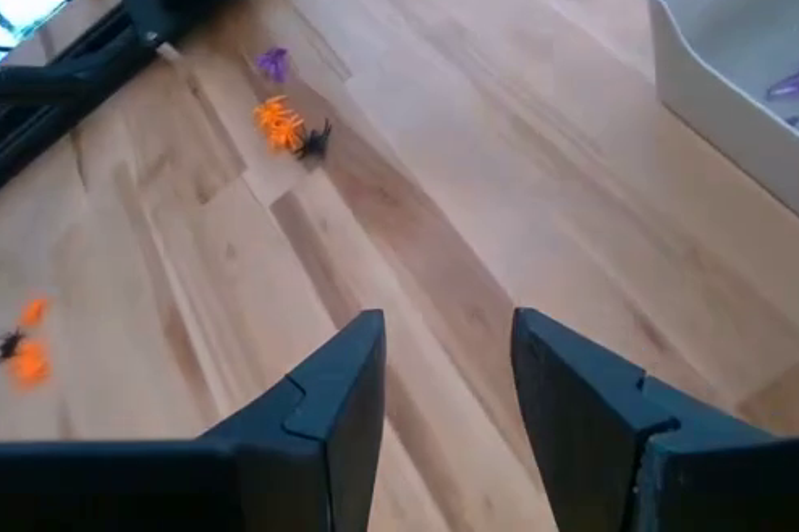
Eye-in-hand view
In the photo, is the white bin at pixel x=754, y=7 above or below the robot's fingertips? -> In the photo, the white bin at pixel x=754, y=7 is above the robot's fingertips.
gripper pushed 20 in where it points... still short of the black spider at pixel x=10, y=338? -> no
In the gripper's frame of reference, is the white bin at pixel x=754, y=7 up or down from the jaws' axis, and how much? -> The TCP, moving up or down in gripper coordinates to center on the white bin at pixel x=754, y=7, needs to go 0.074 m up.
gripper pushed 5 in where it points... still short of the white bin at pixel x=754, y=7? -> yes
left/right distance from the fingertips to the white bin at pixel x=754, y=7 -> Probably 0.170 m to the right.
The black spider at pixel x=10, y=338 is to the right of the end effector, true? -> no
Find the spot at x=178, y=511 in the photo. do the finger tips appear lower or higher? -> The finger tips are higher in the photo.
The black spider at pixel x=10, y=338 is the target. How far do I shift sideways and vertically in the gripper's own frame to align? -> Move 0.310 m to the left and 0.152 m down.
